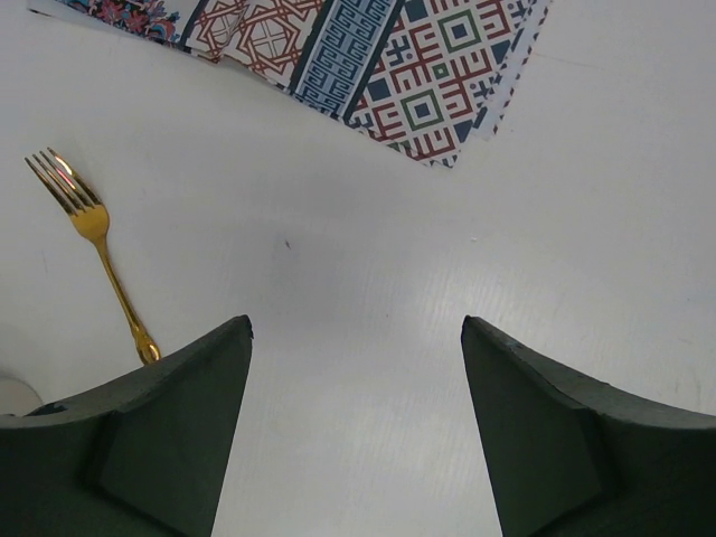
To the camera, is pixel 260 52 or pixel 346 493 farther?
pixel 346 493

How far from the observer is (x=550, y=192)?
313mm

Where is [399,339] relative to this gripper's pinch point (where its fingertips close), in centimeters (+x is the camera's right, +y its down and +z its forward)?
(3.0, 2.9, 17.2)

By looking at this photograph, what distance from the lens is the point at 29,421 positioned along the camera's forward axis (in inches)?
2.46

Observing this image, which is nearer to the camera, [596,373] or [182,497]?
[182,497]

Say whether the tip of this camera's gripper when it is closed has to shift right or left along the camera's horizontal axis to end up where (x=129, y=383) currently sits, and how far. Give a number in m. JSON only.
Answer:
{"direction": "left", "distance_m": 0.045}

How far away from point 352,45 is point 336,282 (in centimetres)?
16.9

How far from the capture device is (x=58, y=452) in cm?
5.5

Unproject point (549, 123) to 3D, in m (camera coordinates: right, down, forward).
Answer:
(0.135, -0.108, 0.311)

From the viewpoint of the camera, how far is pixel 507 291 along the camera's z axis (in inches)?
12.49

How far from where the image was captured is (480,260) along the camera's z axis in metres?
0.317

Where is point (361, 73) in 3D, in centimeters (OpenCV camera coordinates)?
(0.1, -14.4, 31.2)

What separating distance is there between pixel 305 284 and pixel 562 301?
0.611 ft

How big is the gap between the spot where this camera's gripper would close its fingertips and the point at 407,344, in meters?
0.178

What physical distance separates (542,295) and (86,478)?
1.007ft

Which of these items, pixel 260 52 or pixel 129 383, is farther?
pixel 260 52

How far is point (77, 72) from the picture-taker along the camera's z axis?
0.322 m

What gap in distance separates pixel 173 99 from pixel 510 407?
1.051ft

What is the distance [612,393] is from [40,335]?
38.3 centimetres

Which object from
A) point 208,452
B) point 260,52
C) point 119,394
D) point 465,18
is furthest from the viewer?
point 465,18

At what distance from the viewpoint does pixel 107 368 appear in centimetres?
32.9

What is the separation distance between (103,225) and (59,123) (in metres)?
0.083

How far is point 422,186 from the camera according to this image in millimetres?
316

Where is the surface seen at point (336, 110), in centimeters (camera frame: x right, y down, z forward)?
(-1.7, -11.8, 31.2)

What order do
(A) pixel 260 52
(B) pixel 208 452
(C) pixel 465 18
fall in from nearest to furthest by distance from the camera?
(B) pixel 208 452 < (A) pixel 260 52 < (C) pixel 465 18

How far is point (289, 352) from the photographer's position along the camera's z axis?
1.063ft

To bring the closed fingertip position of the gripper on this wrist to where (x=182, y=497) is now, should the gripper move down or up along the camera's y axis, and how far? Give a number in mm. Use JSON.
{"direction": "down", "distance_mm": 30}
